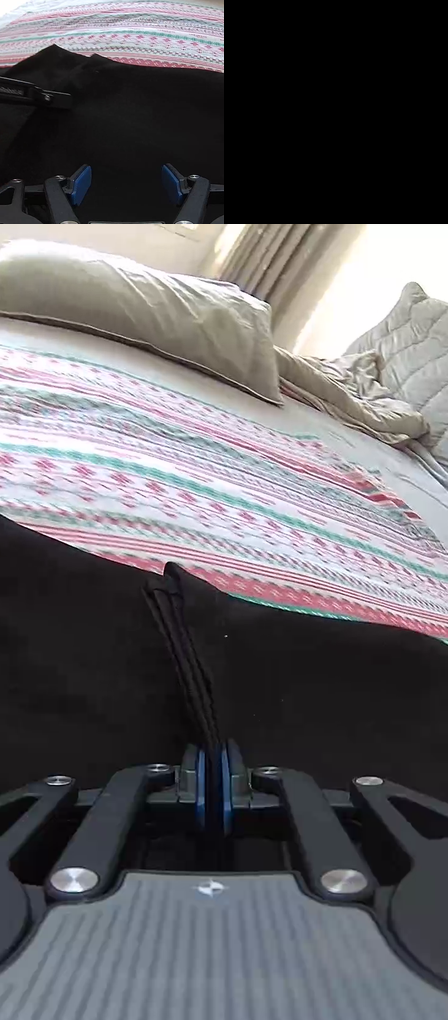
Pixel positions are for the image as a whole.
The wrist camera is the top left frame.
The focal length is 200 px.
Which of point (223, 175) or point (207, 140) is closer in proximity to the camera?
point (223, 175)

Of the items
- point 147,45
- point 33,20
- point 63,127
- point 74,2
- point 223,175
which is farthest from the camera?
point 74,2

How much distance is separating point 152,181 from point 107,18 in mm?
490

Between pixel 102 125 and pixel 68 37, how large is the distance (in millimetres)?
351

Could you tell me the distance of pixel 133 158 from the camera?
15.1 centimetres

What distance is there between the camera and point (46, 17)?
64.4 centimetres

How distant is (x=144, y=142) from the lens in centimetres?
15.9

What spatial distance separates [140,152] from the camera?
0.15m

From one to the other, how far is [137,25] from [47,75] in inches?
10.07

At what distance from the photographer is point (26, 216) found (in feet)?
0.18

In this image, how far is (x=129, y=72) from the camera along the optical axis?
218 mm

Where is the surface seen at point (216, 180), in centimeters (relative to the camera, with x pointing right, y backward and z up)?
(8.1, -13.1, -5.3)

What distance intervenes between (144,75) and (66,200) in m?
0.17

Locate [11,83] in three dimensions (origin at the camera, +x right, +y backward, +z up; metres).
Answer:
(-0.082, -0.144, 0.024)

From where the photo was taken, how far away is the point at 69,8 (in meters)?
0.69

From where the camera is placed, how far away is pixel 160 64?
300 mm

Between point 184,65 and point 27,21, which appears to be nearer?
point 184,65

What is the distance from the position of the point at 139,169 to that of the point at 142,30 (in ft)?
1.15

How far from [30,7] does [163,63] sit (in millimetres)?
943

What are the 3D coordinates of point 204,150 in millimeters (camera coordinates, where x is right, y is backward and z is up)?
(75, -146, -31)

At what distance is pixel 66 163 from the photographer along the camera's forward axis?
0.523ft

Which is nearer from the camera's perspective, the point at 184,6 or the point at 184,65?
the point at 184,65

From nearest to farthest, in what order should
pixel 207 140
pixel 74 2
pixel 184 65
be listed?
1. pixel 207 140
2. pixel 184 65
3. pixel 74 2
